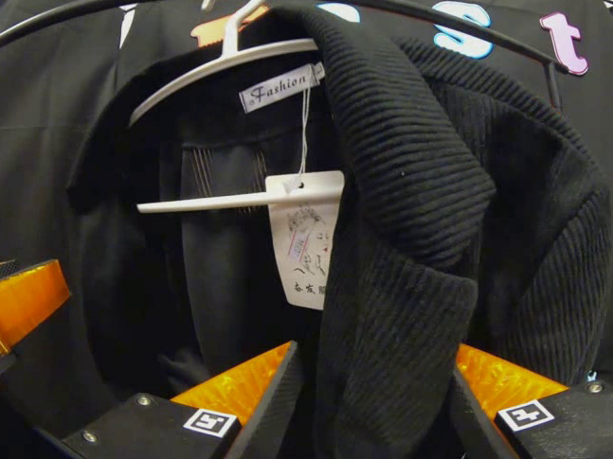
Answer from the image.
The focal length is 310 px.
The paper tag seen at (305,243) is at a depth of 17.3 cm.
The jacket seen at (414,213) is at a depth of 9.1 cm.
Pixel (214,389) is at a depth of 9.7 cm.
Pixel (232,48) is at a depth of 16.0 cm.
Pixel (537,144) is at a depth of 10.0 cm.
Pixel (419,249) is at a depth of 9.2 cm.
